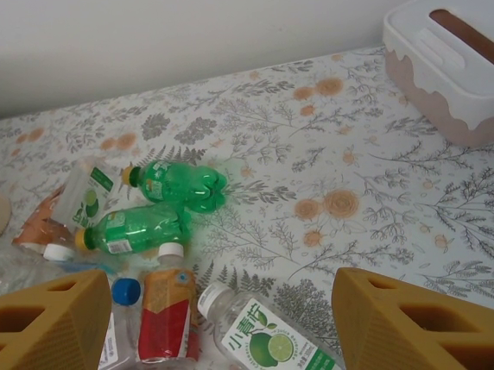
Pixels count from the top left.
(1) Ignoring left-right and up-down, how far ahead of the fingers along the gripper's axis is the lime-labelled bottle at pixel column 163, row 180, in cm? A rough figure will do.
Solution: Approx. 32 centimetres.
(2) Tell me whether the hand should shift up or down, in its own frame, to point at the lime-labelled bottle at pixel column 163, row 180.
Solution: Go down.
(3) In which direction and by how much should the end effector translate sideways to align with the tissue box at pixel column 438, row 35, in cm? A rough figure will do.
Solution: 25 centimetres right.
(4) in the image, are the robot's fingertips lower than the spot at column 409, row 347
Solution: No.
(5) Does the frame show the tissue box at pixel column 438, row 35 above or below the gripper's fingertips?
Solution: The tissue box at pixel column 438, row 35 appears above the gripper's fingertips in the frame.
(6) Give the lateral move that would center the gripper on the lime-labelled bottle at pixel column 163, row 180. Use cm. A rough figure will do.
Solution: Just about 7 centimetres left.
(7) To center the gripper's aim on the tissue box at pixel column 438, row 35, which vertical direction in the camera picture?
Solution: Move up in the image.
